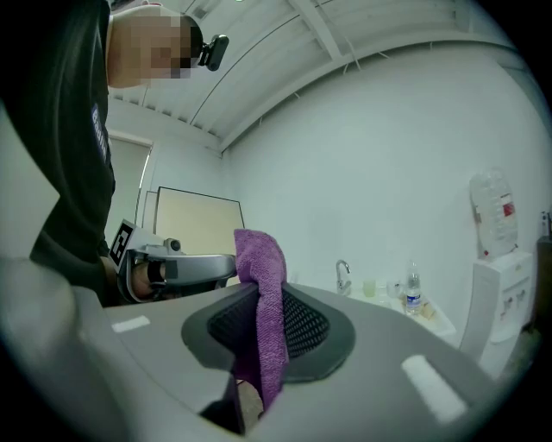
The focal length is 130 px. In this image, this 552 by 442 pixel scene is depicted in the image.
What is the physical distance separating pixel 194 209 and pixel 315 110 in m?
1.520

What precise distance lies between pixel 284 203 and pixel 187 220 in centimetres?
89.5

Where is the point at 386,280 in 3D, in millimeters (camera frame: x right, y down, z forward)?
(724, 410, 651)

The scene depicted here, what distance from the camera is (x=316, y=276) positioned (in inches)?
37.73

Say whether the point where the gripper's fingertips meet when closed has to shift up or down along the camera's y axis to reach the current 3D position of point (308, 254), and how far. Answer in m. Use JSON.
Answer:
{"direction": "down", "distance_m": 0.239}

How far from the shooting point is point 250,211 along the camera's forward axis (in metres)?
1.454

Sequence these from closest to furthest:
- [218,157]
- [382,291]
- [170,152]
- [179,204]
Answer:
[382,291]
[179,204]
[170,152]
[218,157]

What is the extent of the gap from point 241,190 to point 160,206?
35.85 inches

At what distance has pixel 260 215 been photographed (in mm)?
1362

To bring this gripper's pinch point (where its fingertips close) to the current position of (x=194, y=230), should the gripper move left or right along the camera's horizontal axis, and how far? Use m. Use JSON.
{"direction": "left", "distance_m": 0.726}

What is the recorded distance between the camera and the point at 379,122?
2.383 ft

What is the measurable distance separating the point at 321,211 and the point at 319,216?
0.036 meters

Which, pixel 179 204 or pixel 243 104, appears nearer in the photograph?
pixel 179 204

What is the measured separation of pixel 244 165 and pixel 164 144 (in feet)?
3.591

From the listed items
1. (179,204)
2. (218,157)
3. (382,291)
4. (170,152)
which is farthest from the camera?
(218,157)

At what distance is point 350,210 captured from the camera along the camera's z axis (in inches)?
33.59

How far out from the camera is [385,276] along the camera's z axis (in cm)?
66.8

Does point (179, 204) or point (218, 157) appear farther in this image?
point (218, 157)

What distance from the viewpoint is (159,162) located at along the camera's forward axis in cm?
114.5

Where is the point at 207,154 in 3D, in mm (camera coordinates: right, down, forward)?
(-1000, -924, 1669)

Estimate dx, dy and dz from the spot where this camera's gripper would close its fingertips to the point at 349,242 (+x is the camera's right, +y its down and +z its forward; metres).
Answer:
(0.527, 0.116, 0.734)

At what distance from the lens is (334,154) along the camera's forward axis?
0.944m

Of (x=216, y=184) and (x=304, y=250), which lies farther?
(x=216, y=184)

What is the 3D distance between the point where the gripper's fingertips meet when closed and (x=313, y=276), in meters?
1.011

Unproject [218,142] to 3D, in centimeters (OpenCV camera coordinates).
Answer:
(-90.4, -120.4, 179.4)

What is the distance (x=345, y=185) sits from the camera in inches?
34.87

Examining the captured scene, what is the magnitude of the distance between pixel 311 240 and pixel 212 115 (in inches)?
78.01
